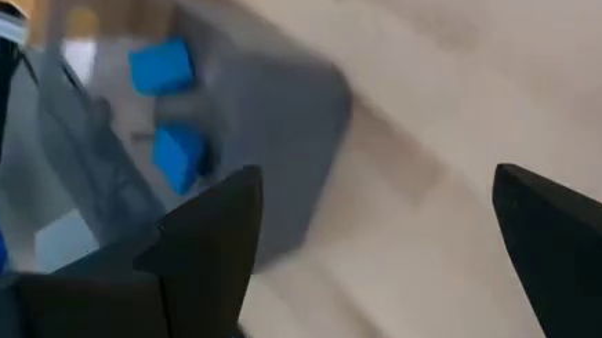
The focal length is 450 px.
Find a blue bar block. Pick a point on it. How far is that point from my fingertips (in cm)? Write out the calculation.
Where the fingertips would meet: at (375, 180), depth ≈ 10.9 cm
Blue bar block: at (160, 68), depth ≈ 30.0 cm
Forward = object depth − fingertip depth = 30.0 − 10.9 = 19.1 cm
Right of the fingertips ≈ -12.6 cm
Down from the fingertips ≈ -4.3 cm
Distance = √(forward² + right² + down²) = √(19.1² + (-12.6)² + (-4.3)²) = 23.3 cm
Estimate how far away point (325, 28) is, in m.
0.23
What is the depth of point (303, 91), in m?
0.25
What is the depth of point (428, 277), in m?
0.20
